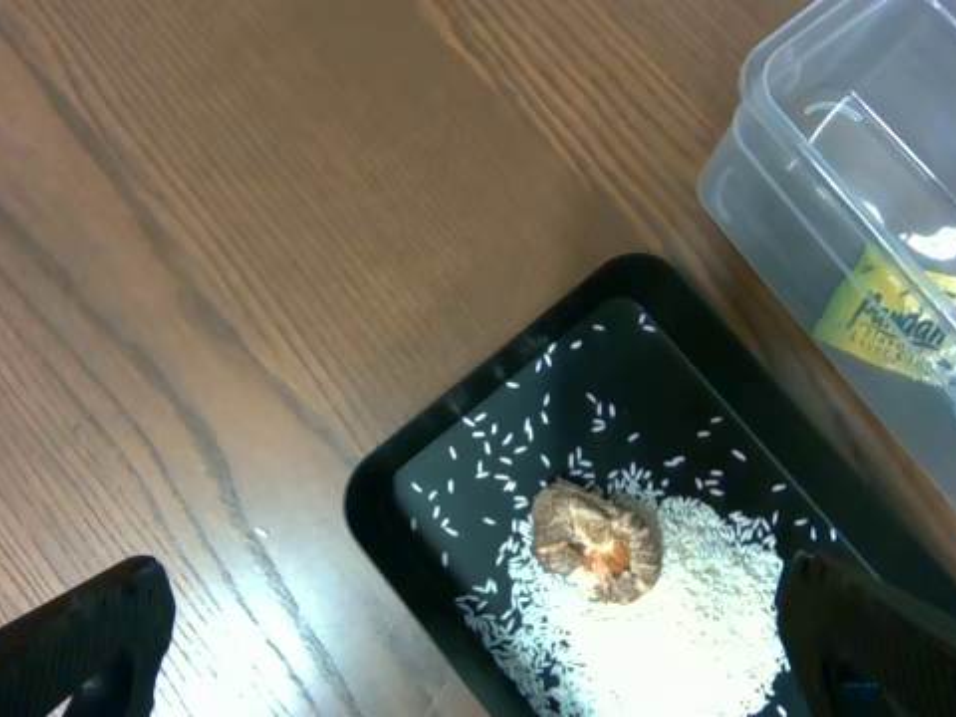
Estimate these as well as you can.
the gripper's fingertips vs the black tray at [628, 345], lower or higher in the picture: lower
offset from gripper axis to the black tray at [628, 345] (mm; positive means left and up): (-77, -67)
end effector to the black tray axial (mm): 229
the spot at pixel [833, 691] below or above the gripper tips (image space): below
